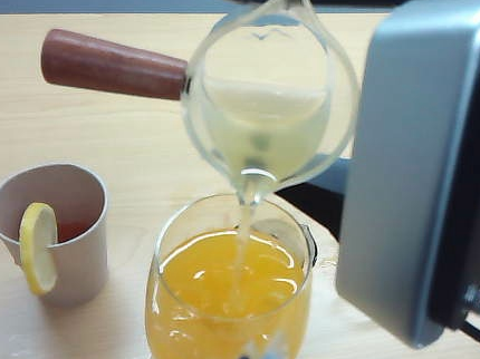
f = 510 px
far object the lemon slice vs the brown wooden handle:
lemon slice
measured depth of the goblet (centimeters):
22
